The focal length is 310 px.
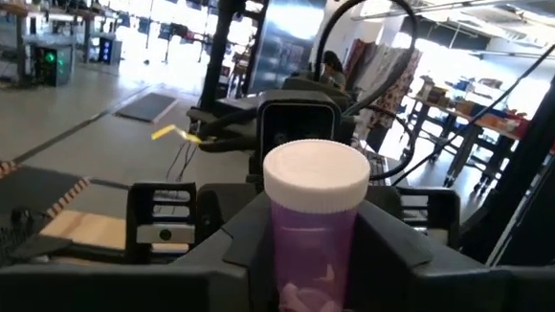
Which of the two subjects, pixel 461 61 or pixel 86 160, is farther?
pixel 461 61

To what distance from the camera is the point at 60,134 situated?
9.015 feet

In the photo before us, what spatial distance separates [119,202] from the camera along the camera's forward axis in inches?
81.95

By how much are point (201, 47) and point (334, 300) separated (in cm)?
533.2

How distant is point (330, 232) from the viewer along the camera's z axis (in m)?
0.083

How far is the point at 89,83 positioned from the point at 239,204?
16.764 feet

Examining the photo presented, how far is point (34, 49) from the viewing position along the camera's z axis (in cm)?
366.8

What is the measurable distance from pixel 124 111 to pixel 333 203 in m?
4.061

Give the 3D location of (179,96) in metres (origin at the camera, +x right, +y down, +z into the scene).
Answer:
(-1.539, -0.937, 4.843)

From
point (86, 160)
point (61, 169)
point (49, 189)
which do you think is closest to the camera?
point (49, 189)

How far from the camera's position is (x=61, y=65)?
389.0 centimetres

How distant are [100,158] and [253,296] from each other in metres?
2.885

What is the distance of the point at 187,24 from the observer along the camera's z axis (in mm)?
4850

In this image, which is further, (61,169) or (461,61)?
(461,61)

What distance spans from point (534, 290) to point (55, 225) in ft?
2.320

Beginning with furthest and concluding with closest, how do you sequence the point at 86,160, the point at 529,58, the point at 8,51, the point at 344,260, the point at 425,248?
1. the point at 529,58
2. the point at 8,51
3. the point at 86,160
4. the point at 344,260
5. the point at 425,248

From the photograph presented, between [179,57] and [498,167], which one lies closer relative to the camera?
[498,167]

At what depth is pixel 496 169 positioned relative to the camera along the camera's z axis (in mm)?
3790

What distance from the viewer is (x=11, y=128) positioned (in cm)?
259.0

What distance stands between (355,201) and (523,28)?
5768 millimetres

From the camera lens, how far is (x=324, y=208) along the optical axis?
0.078 meters

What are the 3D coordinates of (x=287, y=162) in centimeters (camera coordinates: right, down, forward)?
(0.3, 0.2, 8.5)

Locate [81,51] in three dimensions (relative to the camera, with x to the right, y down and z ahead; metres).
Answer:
(-3.079, -1.647, 4.806)
